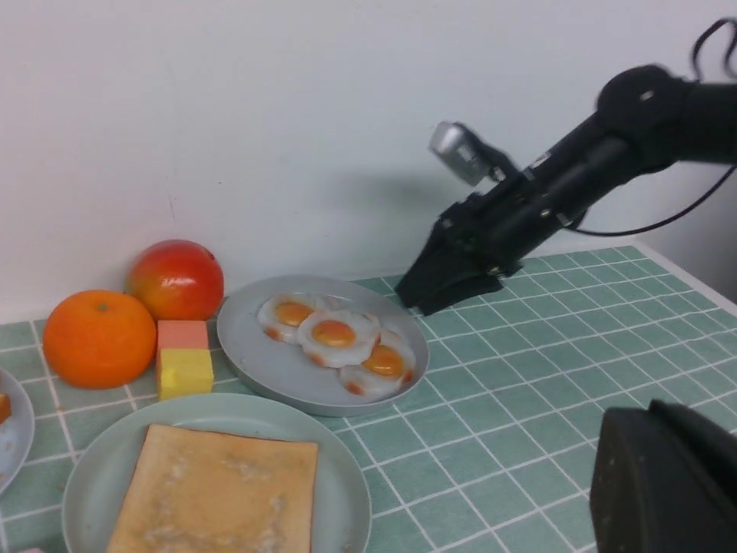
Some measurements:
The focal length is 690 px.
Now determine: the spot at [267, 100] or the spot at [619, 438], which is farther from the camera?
The spot at [267, 100]

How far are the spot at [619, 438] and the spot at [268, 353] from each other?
Around 51.9 centimetres

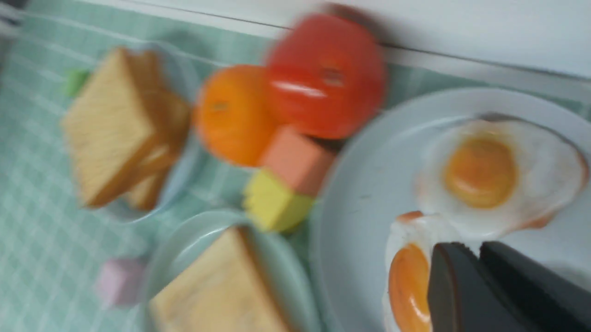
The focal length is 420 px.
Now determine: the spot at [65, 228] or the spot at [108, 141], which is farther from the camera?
The spot at [65, 228]

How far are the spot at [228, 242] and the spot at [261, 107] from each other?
Around 11.4 centimetres

